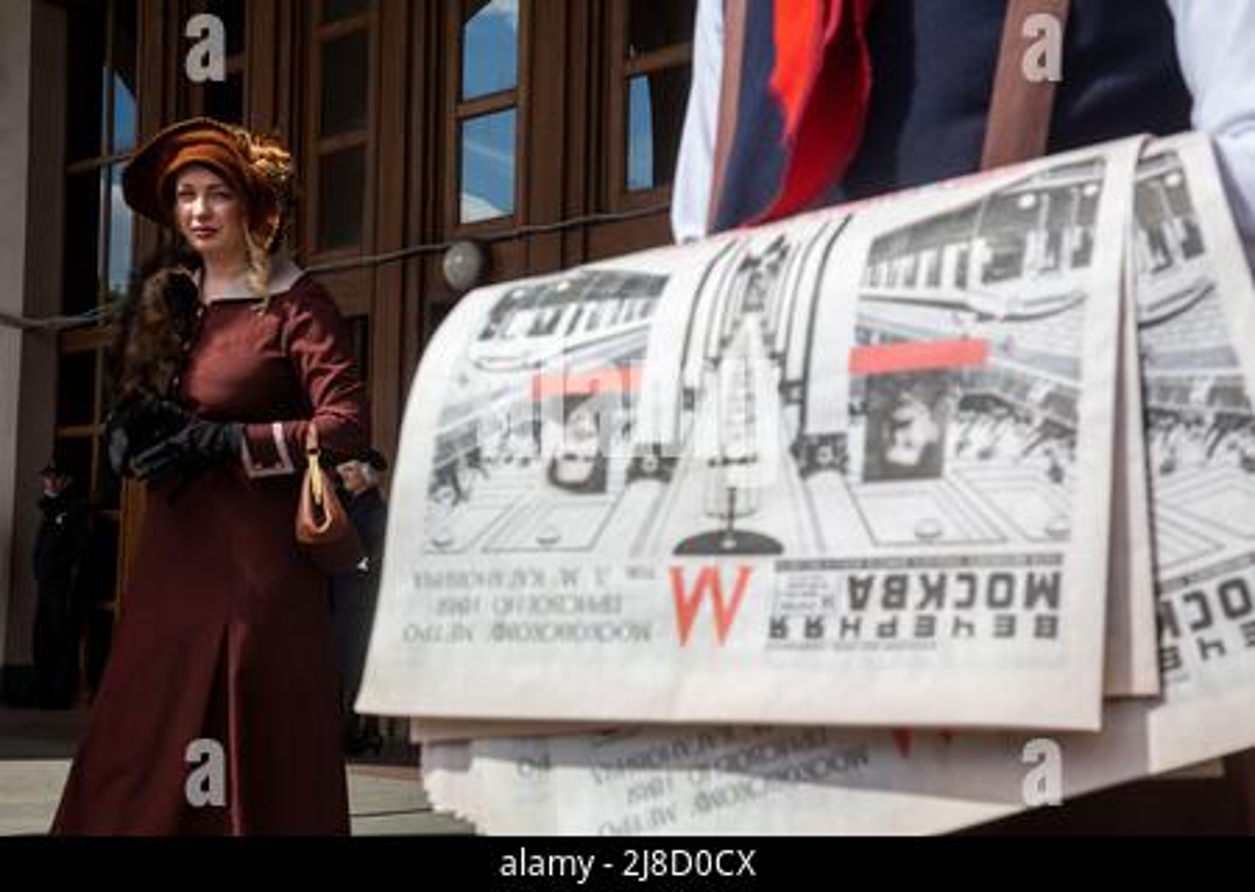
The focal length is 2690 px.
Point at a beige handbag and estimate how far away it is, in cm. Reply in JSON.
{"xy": [324, 517], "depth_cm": 497.6}
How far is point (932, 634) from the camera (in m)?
2.98
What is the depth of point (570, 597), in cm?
313.6
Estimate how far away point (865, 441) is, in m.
3.04
